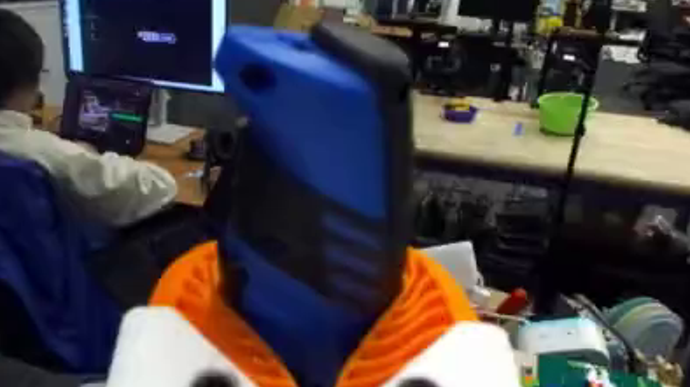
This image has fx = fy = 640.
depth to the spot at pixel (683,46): 629 cm
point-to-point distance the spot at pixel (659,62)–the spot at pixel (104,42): 570 cm
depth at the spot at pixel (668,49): 630 cm
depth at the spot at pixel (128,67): 208 cm
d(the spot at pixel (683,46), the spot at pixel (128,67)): 578 cm
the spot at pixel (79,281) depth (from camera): 154 cm
